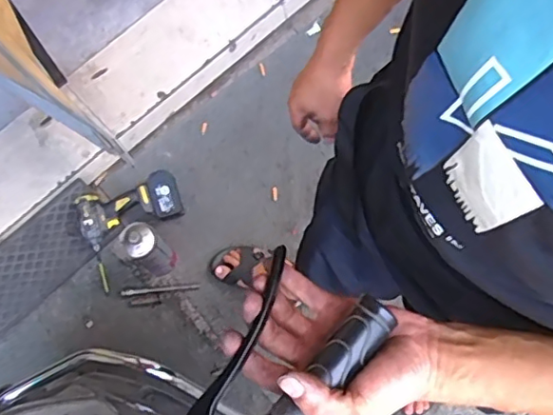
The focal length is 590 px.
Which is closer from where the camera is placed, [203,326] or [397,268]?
[397,268]

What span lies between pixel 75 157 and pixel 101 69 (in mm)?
272

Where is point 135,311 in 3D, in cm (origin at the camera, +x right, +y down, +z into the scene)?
(-35.6, 26.3, 149.6)

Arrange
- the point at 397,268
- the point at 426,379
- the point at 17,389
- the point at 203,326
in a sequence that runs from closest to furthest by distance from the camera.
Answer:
the point at 426,379 → the point at 397,268 → the point at 17,389 → the point at 203,326

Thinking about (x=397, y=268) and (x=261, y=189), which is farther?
(x=261, y=189)

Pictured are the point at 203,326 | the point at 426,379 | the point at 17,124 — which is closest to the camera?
the point at 426,379

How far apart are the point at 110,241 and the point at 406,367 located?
1.256 meters

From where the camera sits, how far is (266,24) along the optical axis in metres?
1.667

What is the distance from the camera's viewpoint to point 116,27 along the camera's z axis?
169.3 centimetres

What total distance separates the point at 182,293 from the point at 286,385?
1.137 m

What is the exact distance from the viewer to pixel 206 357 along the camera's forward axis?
4.747 ft

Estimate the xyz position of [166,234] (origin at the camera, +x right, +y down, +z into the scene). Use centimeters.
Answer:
(-28.6, 7.1, 154.5)

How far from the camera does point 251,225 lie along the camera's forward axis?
1.535m

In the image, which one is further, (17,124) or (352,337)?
(17,124)

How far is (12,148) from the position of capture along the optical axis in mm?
1603

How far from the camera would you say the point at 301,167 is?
157.7cm

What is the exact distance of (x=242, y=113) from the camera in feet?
5.424

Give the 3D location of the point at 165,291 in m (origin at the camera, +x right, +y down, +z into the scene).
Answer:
(-0.281, 0.214, 1.508)

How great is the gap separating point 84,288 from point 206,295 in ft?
1.055

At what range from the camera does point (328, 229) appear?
0.824 meters

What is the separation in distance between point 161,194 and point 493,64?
1.302 metres

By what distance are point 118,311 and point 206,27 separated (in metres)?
0.806

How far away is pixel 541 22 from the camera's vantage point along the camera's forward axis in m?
0.240
